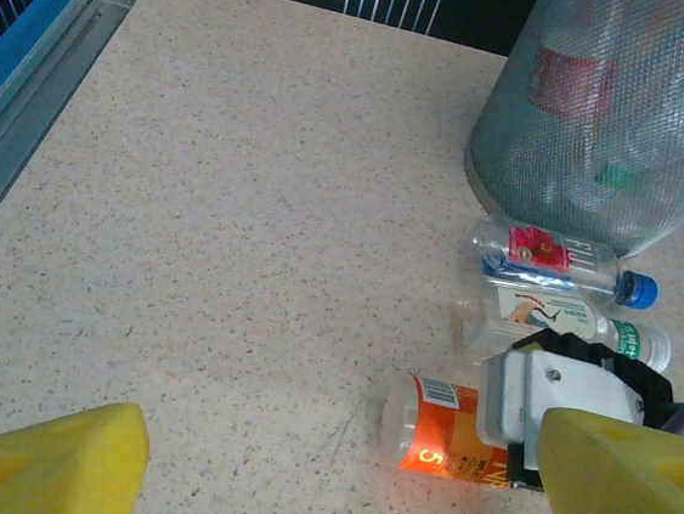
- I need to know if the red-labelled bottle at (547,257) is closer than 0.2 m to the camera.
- No
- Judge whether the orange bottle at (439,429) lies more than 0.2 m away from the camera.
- Yes
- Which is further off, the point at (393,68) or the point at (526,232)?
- The point at (393,68)
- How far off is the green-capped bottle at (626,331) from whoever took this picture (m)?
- 0.363 m
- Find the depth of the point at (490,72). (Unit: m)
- 0.602 m
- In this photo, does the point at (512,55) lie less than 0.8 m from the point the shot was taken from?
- Yes
